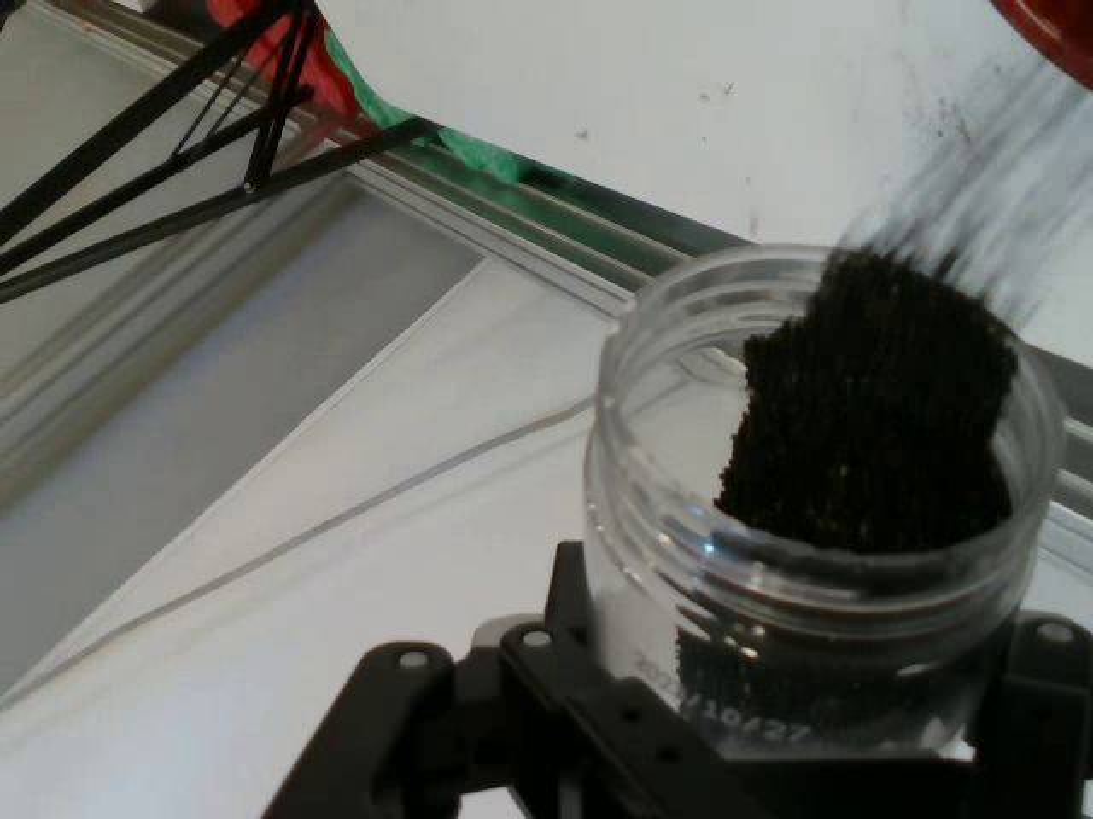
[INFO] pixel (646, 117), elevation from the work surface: 0 mm
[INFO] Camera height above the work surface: 240 mm
